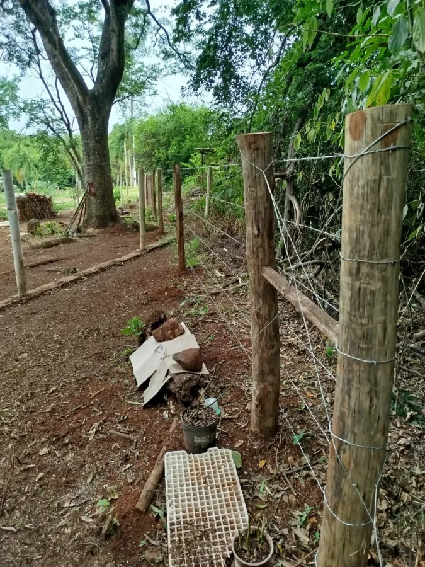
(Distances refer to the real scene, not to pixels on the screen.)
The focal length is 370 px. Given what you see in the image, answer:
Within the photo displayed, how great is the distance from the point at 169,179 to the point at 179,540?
1851 cm

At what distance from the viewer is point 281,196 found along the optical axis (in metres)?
4.75

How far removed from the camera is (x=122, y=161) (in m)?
32.9

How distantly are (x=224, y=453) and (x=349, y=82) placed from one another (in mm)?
2045

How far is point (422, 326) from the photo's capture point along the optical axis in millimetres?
3035

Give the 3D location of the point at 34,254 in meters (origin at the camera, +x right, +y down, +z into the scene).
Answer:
(-3.67, -0.59, 7.56)

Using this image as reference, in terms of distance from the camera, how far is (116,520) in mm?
1856

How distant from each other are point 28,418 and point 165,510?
1376 millimetres

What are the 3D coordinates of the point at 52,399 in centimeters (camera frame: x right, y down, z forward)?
(-127, 92, 290)

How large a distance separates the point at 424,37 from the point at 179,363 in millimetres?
2369

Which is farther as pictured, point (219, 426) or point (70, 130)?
point (70, 130)

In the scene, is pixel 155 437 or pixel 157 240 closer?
pixel 155 437

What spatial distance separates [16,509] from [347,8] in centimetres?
480

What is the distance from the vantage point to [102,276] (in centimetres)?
582

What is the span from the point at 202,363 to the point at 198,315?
128 cm

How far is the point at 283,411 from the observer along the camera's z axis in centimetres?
251

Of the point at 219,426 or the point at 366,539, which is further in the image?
the point at 219,426

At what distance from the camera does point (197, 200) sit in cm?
912

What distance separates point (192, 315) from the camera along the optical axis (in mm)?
4160

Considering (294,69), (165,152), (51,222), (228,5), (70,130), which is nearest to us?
(294,69)

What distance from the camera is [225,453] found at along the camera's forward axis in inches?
84.7

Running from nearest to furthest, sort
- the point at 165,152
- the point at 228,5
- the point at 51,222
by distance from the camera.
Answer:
1. the point at 228,5
2. the point at 51,222
3. the point at 165,152

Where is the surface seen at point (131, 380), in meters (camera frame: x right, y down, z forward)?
(-0.68, 0.82, 3.11)
